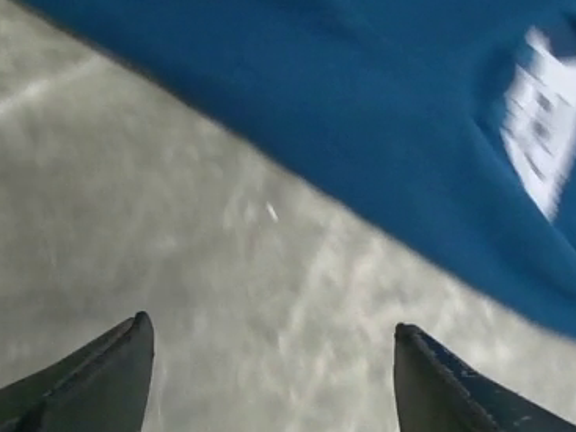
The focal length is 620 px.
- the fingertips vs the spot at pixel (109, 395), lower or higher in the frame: Higher
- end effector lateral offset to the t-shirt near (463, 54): Right: 0.08 m
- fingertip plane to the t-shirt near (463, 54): 0.18 m
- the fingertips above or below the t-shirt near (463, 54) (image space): Below
